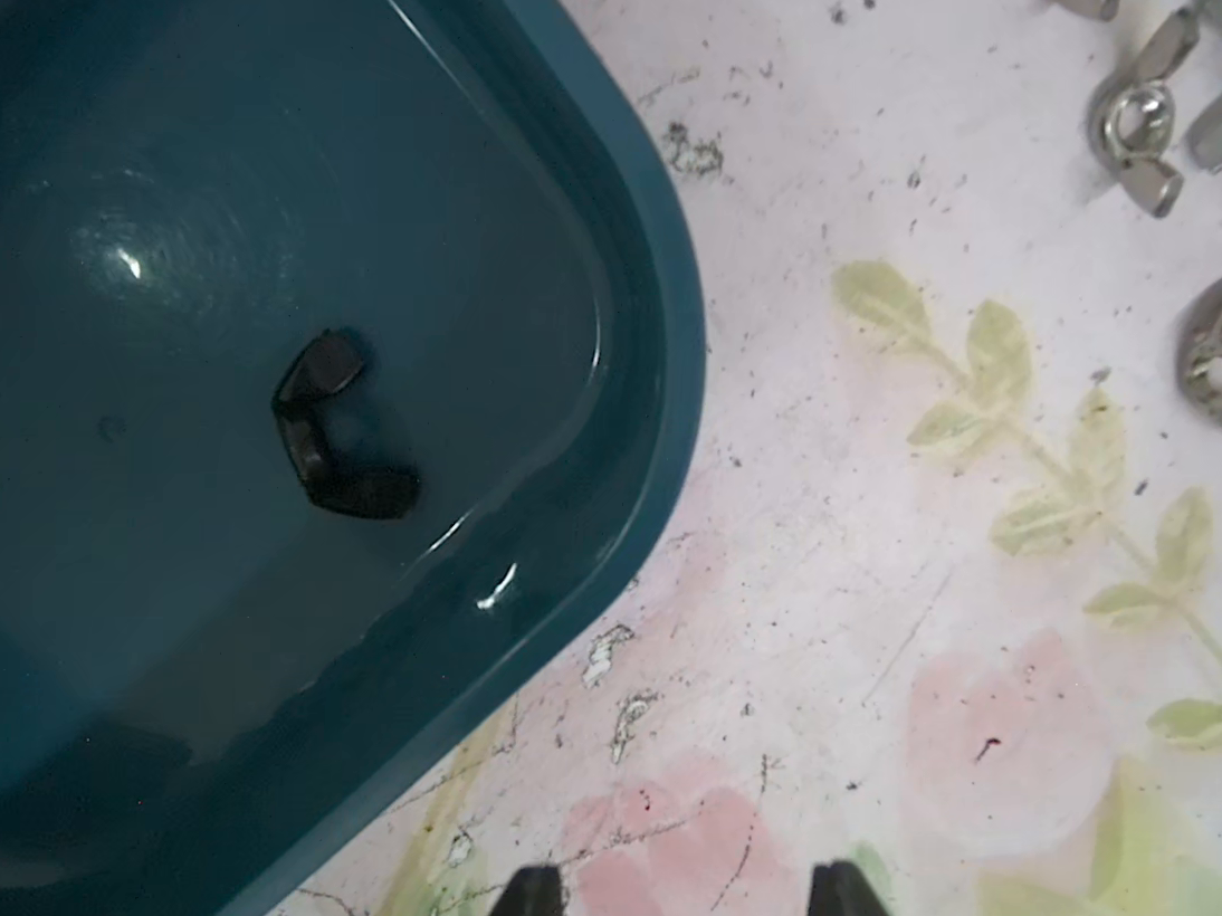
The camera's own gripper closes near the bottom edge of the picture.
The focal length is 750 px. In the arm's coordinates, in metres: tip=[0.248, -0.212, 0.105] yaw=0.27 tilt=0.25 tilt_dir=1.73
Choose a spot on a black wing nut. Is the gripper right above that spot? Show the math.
Black wing nut: pixel (309, 444)
Going straight down, the gripper lands at: (676, 616)
Offset right in the image ≈ -0.080 m
Offset up in the image ≈ 0.043 m
Image right, in the arm's axes = (cos(yaw), sin(yaw)) = (cos(0.27), sin(0.27)) = (0.964, 0.267)
Image up, in the arm's axes = (-sin(yaw), cos(yaw)) = (-0.267, 0.964)
Move = offset right · image right + offset up · image up = -0.080 · (0.964, 0.267) + 0.043 · (-0.267, 0.964) = (-0.089, 0.020) m
Target = tip + move = (0.248, -0.212) + (-0.089, 0.020) = (0.159, -0.192) m
Distance to move = √((-0.089)² + 0.020²) = 0.091 m
Lined up (within 0.02 m)? 0.091 ≥ 0.02, so no
